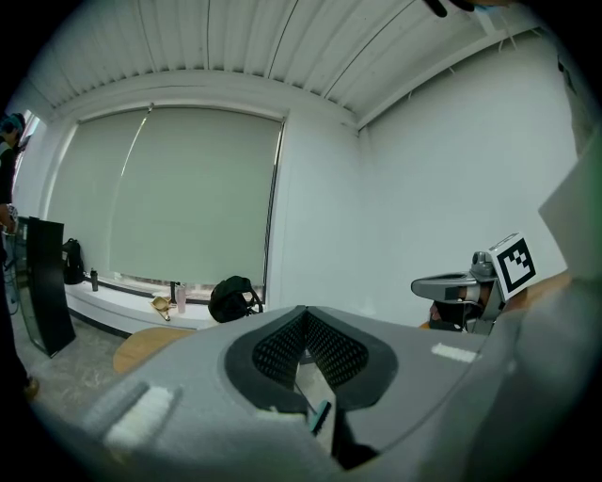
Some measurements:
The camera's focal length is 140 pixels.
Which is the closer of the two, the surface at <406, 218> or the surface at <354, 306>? the surface at <406, 218>
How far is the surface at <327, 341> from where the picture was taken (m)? 0.08 m
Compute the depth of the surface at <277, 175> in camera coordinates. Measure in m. 1.34 m
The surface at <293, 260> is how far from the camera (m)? 1.25 m
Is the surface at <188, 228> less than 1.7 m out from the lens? yep
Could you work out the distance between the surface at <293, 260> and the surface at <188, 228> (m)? 1.01 m
